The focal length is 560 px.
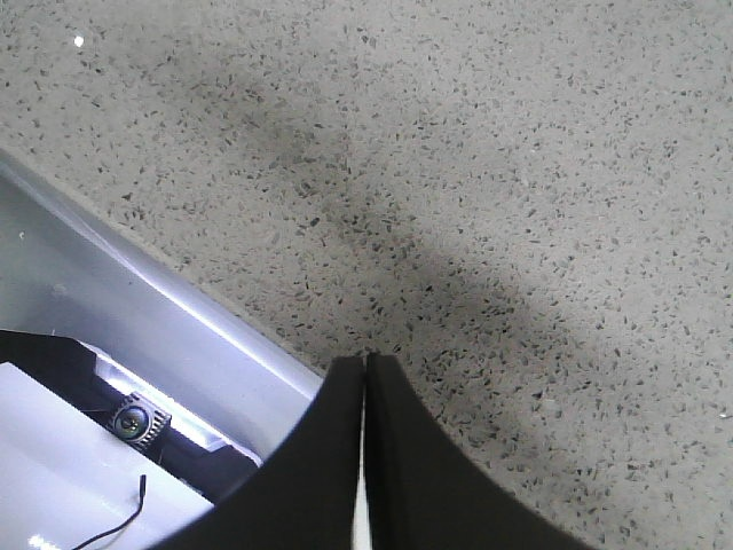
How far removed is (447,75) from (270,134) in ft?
0.246

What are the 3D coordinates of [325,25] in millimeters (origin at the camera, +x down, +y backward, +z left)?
(-94, -227, 15)

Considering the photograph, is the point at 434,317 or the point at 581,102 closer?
the point at 434,317

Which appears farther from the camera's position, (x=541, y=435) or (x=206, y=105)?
(x=206, y=105)

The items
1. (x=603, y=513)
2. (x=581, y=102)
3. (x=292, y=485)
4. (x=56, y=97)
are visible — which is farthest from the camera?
(x=581, y=102)

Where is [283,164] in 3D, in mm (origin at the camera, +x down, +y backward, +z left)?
(-36, -209, 29)

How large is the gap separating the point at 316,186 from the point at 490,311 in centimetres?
7.7

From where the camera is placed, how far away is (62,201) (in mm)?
203

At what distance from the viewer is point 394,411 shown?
8.7 cm

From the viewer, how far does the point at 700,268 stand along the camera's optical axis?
213 mm

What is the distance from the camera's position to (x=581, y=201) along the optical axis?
0.710ft

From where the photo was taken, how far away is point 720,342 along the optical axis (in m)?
0.205

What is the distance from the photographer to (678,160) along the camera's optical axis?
0.226 metres

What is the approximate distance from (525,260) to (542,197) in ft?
0.089

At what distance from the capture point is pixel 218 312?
0.196m

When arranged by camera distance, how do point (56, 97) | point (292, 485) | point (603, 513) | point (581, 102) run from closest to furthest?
point (292, 485)
point (603, 513)
point (56, 97)
point (581, 102)

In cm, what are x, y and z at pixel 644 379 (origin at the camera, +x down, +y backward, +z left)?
(4.1, -19.7, -9.8)

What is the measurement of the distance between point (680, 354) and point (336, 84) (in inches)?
6.35

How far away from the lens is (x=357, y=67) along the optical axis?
0.224 meters

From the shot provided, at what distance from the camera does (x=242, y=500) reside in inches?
2.65

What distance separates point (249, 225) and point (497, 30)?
0.432ft

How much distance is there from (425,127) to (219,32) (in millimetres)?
89
